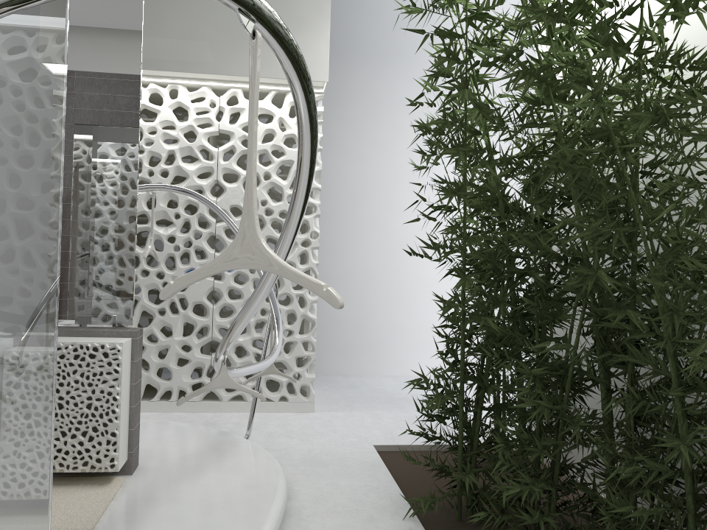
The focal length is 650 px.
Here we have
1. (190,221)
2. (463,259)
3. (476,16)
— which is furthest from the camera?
(190,221)

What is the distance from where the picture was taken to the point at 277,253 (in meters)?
2.42

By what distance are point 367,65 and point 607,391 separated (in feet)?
21.3

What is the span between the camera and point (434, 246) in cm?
344

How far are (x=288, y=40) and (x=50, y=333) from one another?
4.68 ft

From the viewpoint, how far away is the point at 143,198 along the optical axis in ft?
20.1

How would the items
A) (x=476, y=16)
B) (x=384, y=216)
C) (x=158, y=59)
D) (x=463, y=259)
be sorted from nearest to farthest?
(x=476, y=16) < (x=463, y=259) < (x=158, y=59) < (x=384, y=216)

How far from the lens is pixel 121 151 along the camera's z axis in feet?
12.9

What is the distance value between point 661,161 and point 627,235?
0.36 metres

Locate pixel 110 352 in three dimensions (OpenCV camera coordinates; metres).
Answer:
(-1.33, 0.48, 3.56)

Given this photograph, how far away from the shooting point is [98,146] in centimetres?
393

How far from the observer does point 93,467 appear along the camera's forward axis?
3.61m

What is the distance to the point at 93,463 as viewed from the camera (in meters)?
3.54

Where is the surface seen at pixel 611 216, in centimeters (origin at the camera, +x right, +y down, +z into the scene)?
(113, -22, 288)

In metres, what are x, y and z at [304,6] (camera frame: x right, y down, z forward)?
(-0.45, -2.36, 5.95)

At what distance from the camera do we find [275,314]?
15.7 ft

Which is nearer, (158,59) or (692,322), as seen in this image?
(692,322)

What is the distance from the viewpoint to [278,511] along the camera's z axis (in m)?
3.39

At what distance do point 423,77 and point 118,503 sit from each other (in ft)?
22.9

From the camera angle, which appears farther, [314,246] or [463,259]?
[314,246]

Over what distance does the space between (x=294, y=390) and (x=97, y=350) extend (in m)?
3.34

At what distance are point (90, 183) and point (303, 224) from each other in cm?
343
